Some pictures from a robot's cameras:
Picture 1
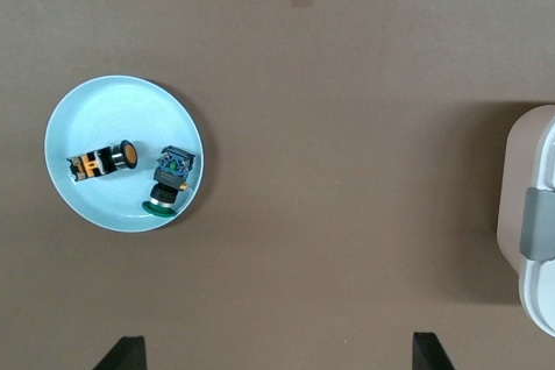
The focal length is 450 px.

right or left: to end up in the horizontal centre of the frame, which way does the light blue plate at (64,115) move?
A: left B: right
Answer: B
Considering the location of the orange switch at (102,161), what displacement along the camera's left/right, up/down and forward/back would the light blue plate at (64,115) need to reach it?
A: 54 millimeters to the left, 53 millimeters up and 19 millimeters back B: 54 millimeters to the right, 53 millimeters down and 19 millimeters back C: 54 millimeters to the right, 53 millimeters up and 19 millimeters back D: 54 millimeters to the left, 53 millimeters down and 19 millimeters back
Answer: B
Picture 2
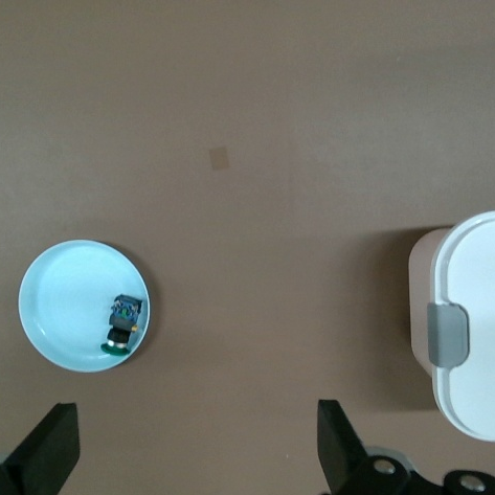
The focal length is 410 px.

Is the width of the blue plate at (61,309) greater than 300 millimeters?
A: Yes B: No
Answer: B
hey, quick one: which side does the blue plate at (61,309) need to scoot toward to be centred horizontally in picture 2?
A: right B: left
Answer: A
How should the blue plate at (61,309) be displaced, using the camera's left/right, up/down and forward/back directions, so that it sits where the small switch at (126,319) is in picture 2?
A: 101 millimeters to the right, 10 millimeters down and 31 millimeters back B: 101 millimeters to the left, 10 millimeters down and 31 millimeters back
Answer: A
